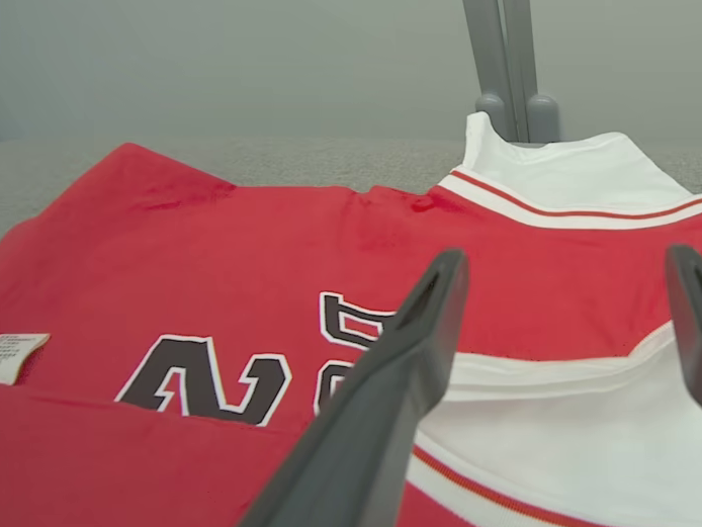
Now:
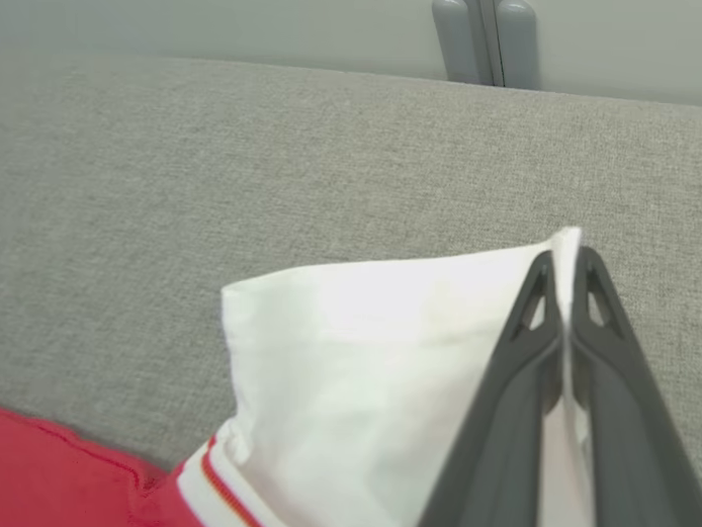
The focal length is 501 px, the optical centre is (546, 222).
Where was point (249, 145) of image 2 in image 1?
[397, 171]
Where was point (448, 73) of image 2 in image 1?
hidden
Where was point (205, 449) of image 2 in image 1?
hidden
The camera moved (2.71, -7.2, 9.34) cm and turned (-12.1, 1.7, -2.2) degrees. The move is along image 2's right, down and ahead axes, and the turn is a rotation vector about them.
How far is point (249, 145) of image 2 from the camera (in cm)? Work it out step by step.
Same point in image 1: (397, 171)
Lens distortion: small
Corrected for the turn = (397, 171) rotated by (12.1, -1.7, 2.2) degrees = (377, 53)
Disparity in x = 377 − 249 = 128 px
Pixels from centre = 377 − 546 = -169 px
Depth = (focal length × move right − pixels from centre × move ahead) / disparity = (501 × 2.71 − (-169) × 9.34) / 128 = (1357.71 − (-1578.46)) / 128 = 2936.17 / 128 = 22.9 cm
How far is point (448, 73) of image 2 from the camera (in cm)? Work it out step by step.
Same point in image 1: hidden, so can't triangulate
Estimated depth ≈ 55.6 cm
